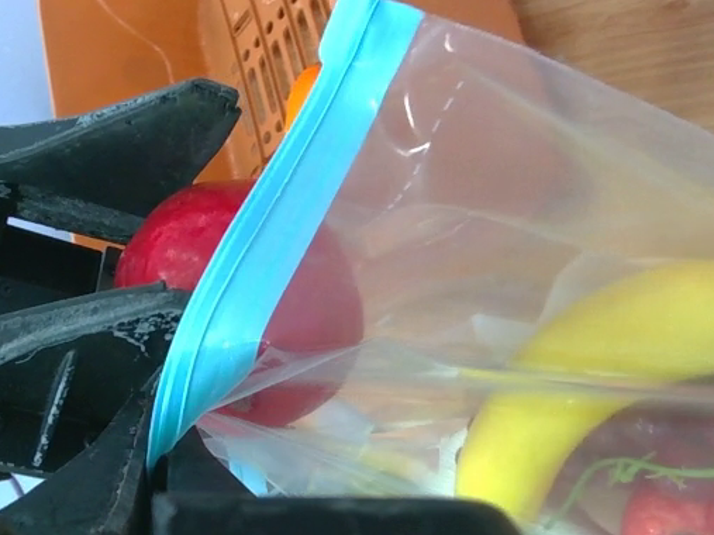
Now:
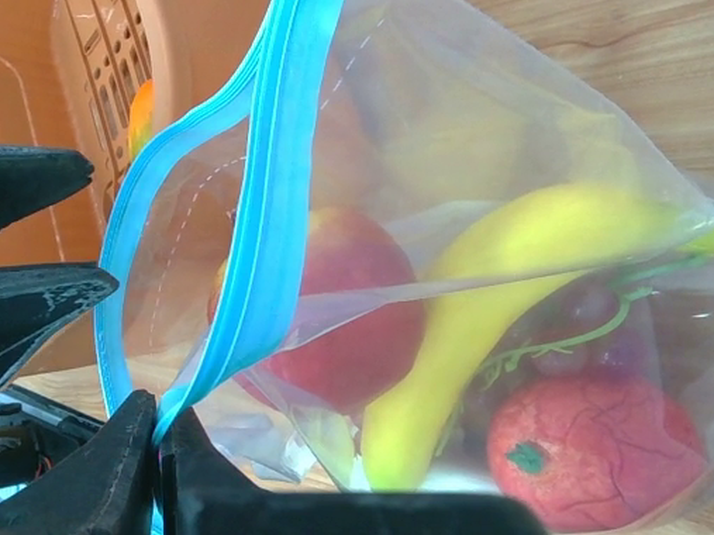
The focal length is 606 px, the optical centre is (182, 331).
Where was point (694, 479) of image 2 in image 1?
out of view
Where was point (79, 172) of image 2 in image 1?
moved
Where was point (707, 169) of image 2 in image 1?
out of view
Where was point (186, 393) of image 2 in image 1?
moved
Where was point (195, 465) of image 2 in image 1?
on the gripper
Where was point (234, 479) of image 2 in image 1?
on the gripper
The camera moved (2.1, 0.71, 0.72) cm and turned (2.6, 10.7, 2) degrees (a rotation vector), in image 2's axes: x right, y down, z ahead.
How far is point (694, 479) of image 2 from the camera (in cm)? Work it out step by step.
In image 1: out of view, so can't triangulate
Estimated depth ~ 22.2 cm
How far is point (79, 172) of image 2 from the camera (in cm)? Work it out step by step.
In image 1: it moved, so can't triangulate
Estimated depth ~ 20.5 cm
